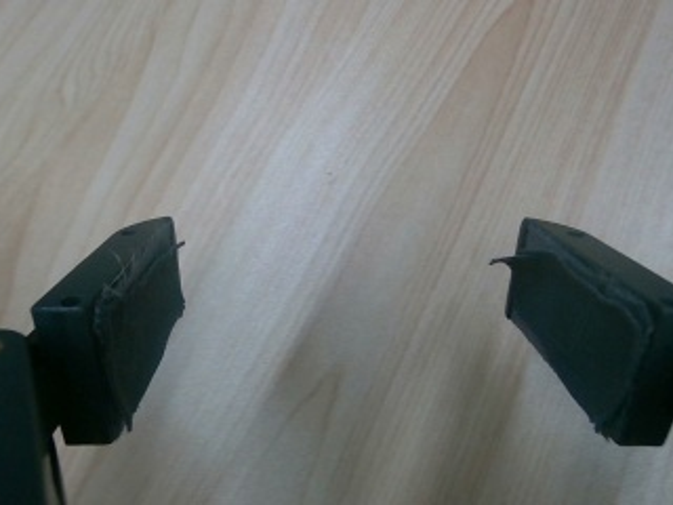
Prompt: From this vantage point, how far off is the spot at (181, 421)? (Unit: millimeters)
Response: 125 mm

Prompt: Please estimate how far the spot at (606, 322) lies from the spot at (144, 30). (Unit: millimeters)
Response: 202 mm

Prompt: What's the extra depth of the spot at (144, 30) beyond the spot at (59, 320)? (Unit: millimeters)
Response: 124 mm

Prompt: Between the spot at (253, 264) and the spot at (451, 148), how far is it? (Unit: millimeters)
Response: 70 mm

